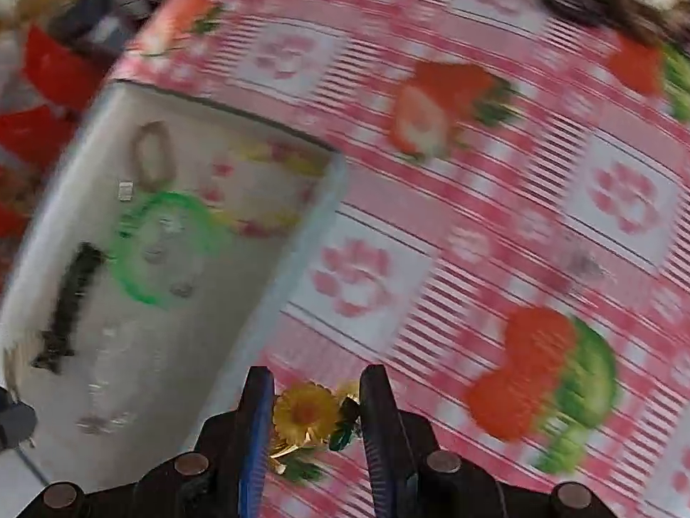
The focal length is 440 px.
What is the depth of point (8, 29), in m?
0.587
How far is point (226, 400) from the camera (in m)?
0.236
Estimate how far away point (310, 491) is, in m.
0.233
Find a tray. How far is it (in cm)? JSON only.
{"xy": [189, 377], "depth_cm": 26.2}
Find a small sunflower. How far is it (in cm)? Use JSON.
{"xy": [307, 407], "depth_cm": 12.5}
